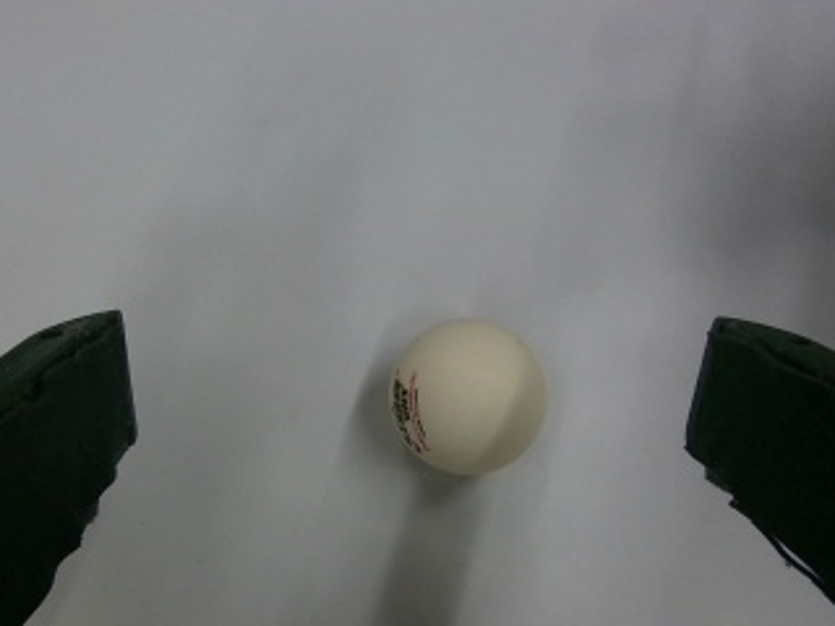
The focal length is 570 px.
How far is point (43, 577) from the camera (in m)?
0.07
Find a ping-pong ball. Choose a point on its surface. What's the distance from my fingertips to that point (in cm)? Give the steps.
Where the fingertips would meet: pixel (405, 351), depth: about 11.4 cm
Ping-pong ball: pixel (465, 389), depth: about 13.0 cm
Ahead = object depth - fingertip depth = 13.0 - 11.4 = 1.6 cm
Right of the fingertips: about 1.5 cm
Down from the fingertips: about 1.0 cm
Total distance = sqrt(ahead^2 + right^2 + down^2) = sqrt(1.6^2 + 1.5^2 + 1.0^2) = 2.4 cm
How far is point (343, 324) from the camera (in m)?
0.18
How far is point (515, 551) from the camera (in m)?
0.15
